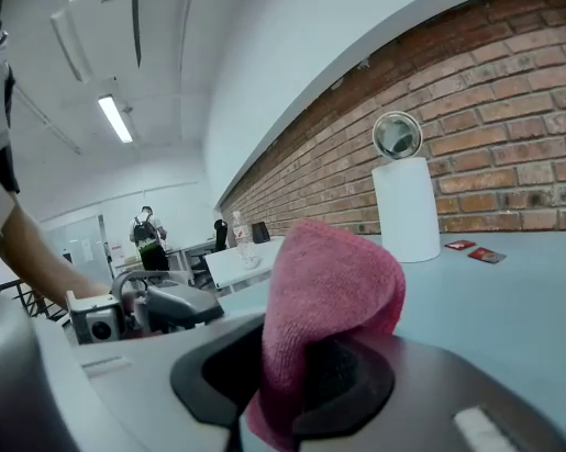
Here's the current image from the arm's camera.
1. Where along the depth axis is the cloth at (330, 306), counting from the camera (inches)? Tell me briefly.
Looks like 2.8 inches.
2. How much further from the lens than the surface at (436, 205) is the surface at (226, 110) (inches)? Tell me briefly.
by 45.0 inches
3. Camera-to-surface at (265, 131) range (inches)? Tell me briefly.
The depth is 37.6 inches.
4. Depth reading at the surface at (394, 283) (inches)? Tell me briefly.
3.0 inches or so.
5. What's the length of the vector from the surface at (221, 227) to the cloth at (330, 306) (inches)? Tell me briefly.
Just about 105.7 inches.
